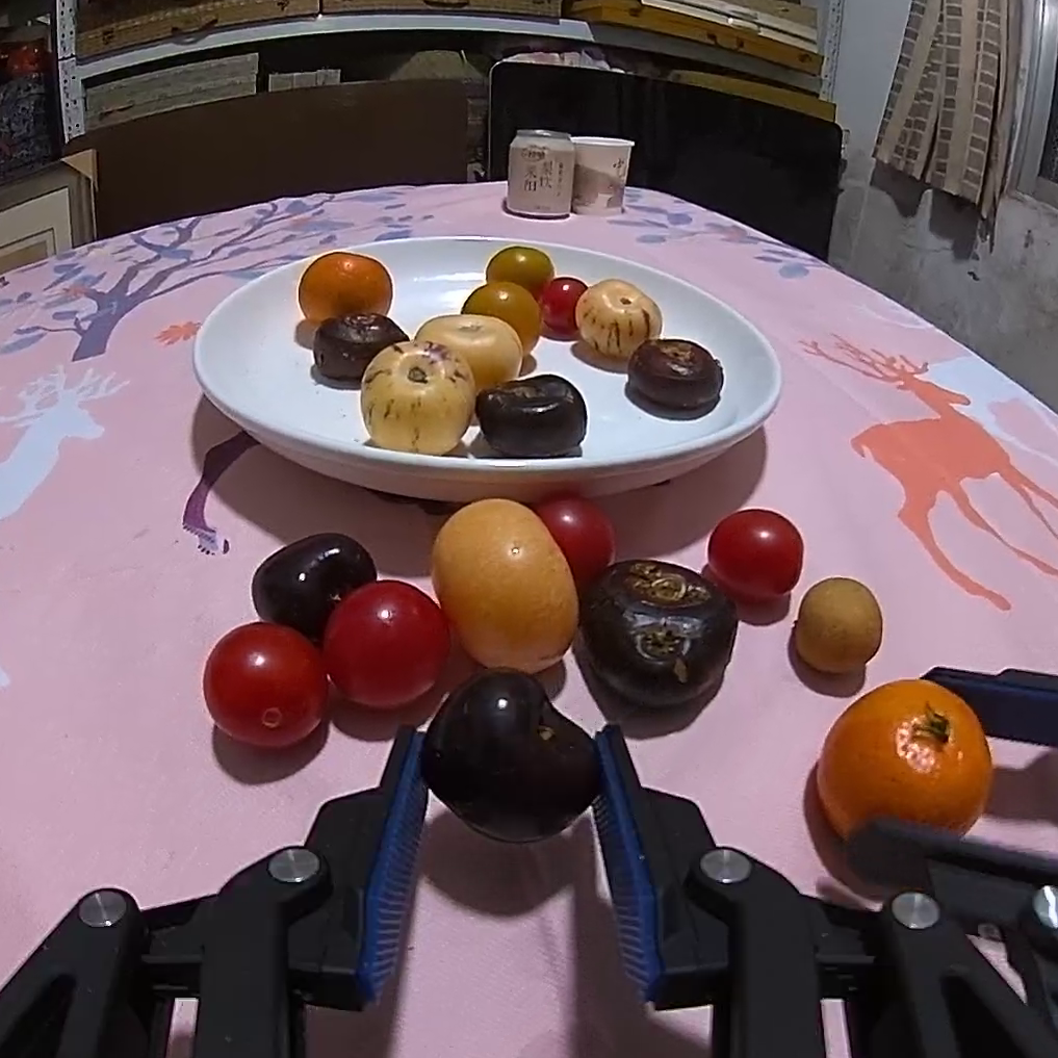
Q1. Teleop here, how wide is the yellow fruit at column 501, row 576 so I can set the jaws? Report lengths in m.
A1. 0.031 m.

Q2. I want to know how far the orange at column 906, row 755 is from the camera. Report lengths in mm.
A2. 115 mm.

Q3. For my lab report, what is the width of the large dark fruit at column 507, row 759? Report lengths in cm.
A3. 3.2 cm.

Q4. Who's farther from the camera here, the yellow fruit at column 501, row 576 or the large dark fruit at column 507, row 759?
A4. The yellow fruit.

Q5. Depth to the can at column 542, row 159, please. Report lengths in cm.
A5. 51.6 cm.

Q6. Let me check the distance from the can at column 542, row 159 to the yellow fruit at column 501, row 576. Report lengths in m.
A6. 0.553 m.

